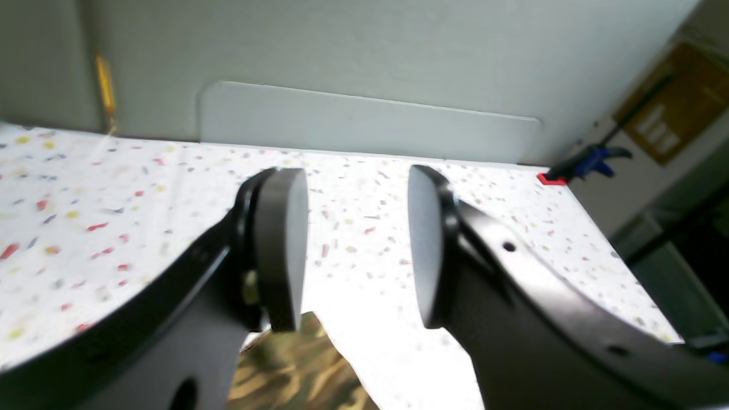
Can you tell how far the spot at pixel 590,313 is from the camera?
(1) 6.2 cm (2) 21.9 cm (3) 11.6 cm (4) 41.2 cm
(1)

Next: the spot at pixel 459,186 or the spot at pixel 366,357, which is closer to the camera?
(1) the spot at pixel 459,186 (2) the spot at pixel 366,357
(2)

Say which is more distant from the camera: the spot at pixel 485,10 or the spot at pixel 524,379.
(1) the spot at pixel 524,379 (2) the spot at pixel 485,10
(2)

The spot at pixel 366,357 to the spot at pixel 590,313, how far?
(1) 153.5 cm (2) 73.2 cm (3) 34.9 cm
(3)

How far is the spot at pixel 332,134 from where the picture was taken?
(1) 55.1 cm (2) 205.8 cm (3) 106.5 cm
(1)

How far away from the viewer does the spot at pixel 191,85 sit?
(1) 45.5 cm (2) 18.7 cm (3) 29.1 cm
(1)

